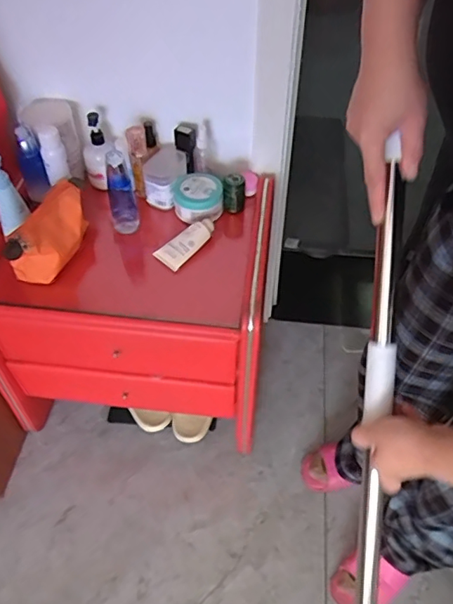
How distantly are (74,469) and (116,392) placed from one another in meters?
0.272

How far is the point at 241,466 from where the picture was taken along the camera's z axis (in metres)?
1.157

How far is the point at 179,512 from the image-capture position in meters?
1.127

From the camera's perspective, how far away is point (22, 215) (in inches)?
36.69

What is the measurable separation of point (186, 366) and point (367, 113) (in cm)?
57.9

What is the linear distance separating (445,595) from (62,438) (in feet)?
2.857

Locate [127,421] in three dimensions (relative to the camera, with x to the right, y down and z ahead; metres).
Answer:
(-0.237, 0.287, 1.235)

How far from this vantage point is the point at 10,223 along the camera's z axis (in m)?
0.917

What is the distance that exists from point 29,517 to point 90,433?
216 millimetres

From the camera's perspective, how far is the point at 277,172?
1.048 meters

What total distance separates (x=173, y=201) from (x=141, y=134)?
0.135 m

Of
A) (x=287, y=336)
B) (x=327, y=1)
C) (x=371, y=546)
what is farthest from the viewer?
(x=327, y=1)

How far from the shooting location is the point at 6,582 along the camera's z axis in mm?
1015

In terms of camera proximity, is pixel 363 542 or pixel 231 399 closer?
pixel 363 542

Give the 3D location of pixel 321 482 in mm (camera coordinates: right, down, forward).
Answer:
(201, 382, 1093)

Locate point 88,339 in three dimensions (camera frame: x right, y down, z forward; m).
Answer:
(-0.240, 0.065, 0.896)

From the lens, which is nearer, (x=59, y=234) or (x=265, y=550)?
(x=59, y=234)

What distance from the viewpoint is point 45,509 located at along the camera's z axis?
110.4 cm

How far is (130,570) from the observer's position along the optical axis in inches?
40.35

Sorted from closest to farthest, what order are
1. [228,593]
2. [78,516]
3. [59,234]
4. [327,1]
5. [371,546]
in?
[371,546]
[59,234]
[228,593]
[78,516]
[327,1]

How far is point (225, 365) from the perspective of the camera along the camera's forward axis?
91.6cm

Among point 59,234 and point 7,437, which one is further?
point 7,437

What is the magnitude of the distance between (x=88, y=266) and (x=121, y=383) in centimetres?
23.4
